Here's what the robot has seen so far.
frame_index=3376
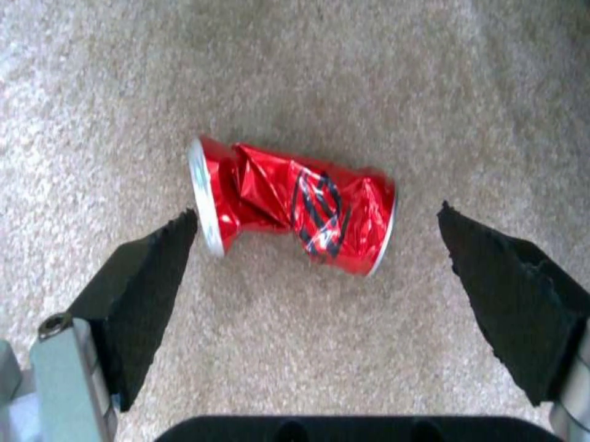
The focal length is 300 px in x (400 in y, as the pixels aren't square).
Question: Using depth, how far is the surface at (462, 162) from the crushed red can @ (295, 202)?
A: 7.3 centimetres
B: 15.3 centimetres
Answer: B

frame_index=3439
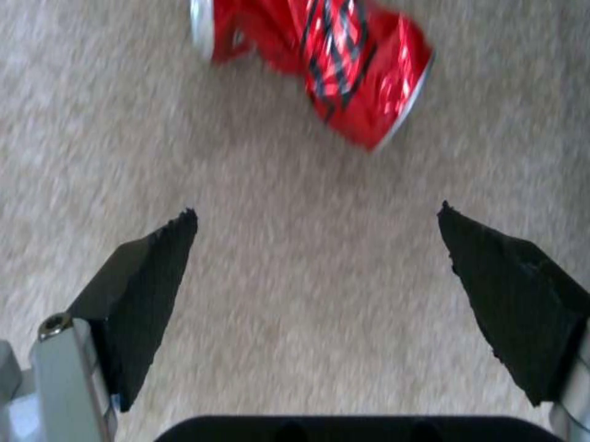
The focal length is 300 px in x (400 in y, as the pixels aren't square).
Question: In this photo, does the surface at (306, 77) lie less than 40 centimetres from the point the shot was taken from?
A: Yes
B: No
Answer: A

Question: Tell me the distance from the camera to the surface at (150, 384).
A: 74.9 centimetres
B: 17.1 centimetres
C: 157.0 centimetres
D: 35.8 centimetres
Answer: B

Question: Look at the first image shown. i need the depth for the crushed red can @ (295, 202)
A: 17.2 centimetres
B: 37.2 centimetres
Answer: A

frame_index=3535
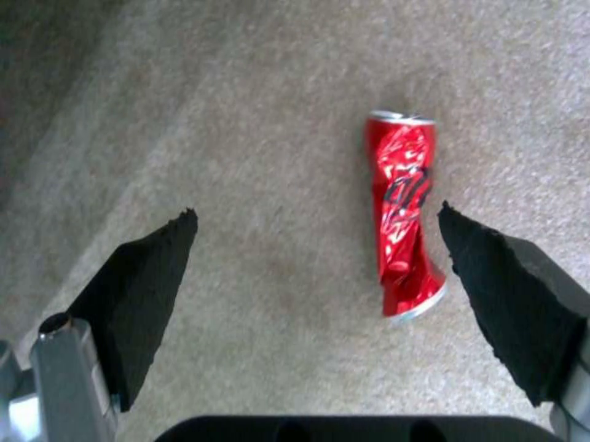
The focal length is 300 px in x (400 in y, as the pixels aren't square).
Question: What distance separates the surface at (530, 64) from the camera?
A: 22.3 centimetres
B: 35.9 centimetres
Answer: A

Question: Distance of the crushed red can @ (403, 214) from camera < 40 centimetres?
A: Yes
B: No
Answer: A

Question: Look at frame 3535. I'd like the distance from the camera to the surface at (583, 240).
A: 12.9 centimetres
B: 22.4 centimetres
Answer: B

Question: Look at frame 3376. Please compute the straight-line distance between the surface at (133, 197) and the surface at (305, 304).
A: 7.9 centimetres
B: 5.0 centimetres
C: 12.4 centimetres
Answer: C

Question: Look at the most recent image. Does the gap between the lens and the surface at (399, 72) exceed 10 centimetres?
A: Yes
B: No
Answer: A

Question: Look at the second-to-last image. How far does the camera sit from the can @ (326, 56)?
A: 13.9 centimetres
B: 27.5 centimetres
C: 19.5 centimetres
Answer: A

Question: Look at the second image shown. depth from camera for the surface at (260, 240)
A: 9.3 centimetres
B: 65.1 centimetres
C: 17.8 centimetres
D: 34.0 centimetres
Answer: C

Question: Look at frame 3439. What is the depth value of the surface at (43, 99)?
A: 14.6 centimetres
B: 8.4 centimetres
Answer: A

